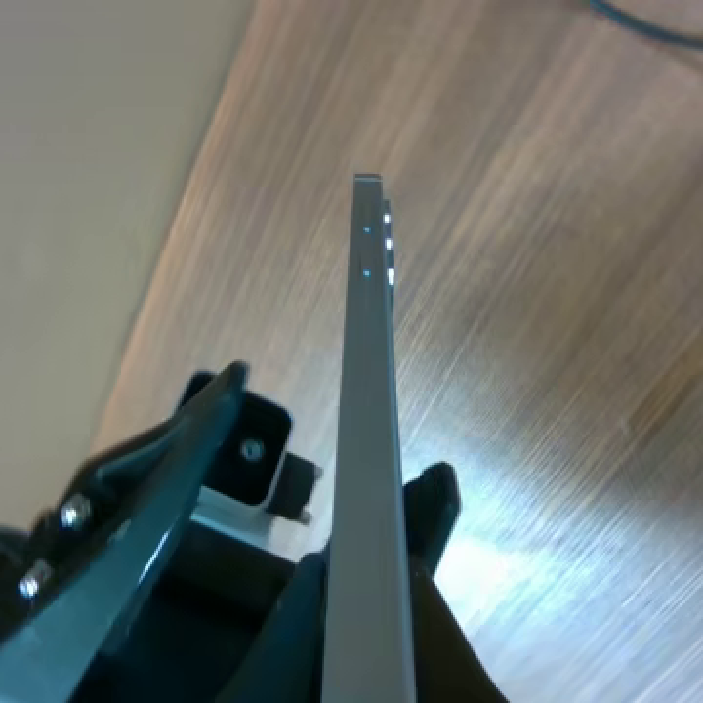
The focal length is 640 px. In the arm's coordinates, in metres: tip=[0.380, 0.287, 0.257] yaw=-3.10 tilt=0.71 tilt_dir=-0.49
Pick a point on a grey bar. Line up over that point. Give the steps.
Grey bar: at (368, 645)
Where the gripper would land: (692, 380)
Gap right in the picture ≈ 0.017 m (measured in the arm's xy plane; from this camera angle, the point appears left of the landing spot)
Gap up in the picture ≈ 0.006 m (measured in the arm's xy plane; from this camera angle, the point appears below the landing spot)
Picture right, in the arm's axes = (cos(yaw), sin(yaw)) = (cos(-3.10), sin(-3.10)) = (-0.999, -0.042)
Picture up, in the arm's axes = (-sin(yaw), cos(yaw)) = (0.042, -0.999)
Move = gap right * picture right + gap up * picture up = 0.017 * (-0.999, -0.042) + 0.006 * (0.042, -0.999) = (-0.017, -0.007) m
New position = tip + move = (0.380, 0.287) + (-0.017, -0.007) = (0.363, 0.280) m
Length of the move = sqrt((-0.017)^2 + (-0.007)^2) = 0.018 m
Lined up before the move (within 0.02 m)? 0.018 < 0.02, so yes
